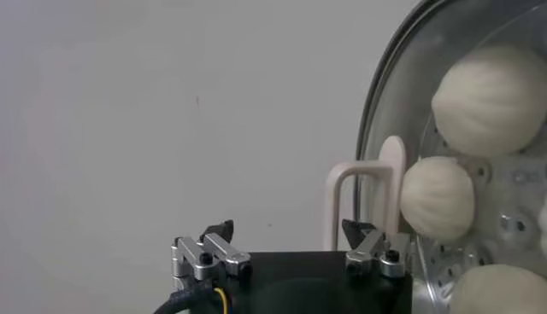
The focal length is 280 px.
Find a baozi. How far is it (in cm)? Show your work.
Pixel: (436, 199)
Opposite edges: (437, 156), (437, 241)
Span in the image = 241 − 156 = 85 px
Actual span ≈ 7.6 cm
Depth = focal length × actual span / span in the image = 280 × 7.6 / 85 = 25.0 cm
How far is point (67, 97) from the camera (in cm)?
49.6
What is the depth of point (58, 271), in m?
0.50
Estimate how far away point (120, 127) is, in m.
0.50
